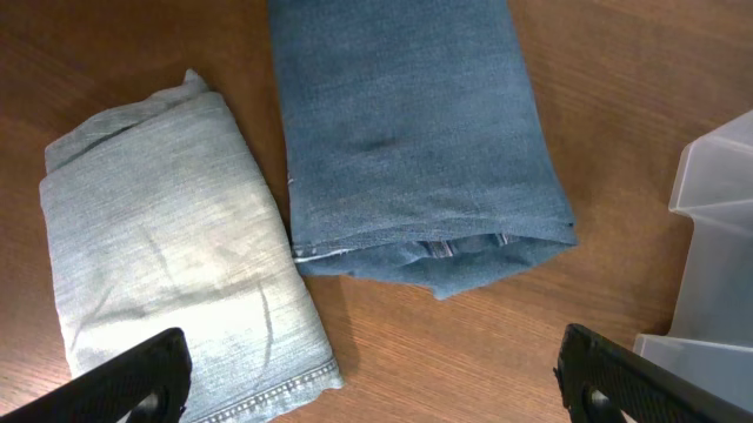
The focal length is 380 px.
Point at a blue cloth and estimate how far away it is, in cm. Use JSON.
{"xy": [430, 206], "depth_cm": 24.7}
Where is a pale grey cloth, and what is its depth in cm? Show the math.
Location: (171, 253)
Edge pixels: (58, 311), (281, 225)
Apparent span = √((281 - 58)² + (311 - 225)²) = 239 px
True span ≈ 16.3 cm
Distance = focal length · true span / apparent span = 380 · 16.3 / 239 = 25.9 cm
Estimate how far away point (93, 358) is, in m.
0.257
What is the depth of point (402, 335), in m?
0.298
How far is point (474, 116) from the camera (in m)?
0.268
